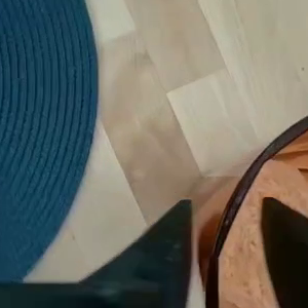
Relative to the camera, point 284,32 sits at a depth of 239 mm.
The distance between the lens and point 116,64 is 235 mm.
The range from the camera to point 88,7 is 238 mm.
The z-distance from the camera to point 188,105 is 234 mm.
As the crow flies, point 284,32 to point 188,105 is 91 mm.
